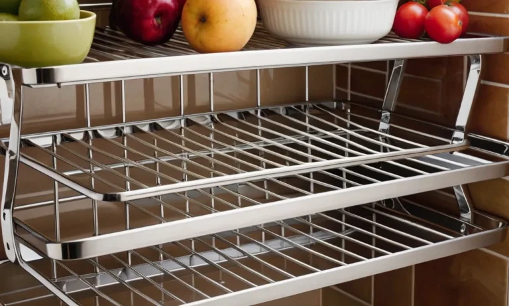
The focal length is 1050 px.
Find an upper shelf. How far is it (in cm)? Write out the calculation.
Pixel: (254, 57)
Edges: (22, 70), (502, 44)
Apparent size = √((502 - 22)² + (70 - 44)²) = 481 px
Real size ≈ 57.0 cm
Depth = focal length × real size / apparent size = 1050 × 57.0 / 481 = 124.4 cm
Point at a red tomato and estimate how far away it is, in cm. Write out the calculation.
Pixel: (443, 24)
Edges: (433, 8), (452, 41)
Apparent size = √((452 - 433)² + (41 - 8)²) = 38 px
Real size ≈ 4.9 cm
Depth = focal length × real size / apparent size = 1050 × 4.9 / 38 = 135.4 cm
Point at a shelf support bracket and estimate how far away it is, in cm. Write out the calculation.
Pixel: (461, 131)
Edges: (461, 219), (472, 56)
Apparent size = √((472 - 461)² + (219 - 56)²) = 163 px
Real size ≈ 22.8 cm
Depth = focal length × real size / apparent size = 1050 × 22.8 / 163 = 146.9 cm
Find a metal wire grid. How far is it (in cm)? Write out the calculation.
Pixel: (224, 160)
Edges: (22, 160), (462, 147)
Apparent size = √((462 - 22)² + (160 - 147)²) = 440 px
Real size ≈ 64.3 cm
Depth = focal length × real size / apparent size = 1050 × 64.3 / 440 = 153.4 cm
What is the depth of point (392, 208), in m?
1.63
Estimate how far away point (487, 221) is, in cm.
148.3
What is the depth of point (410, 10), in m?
1.39
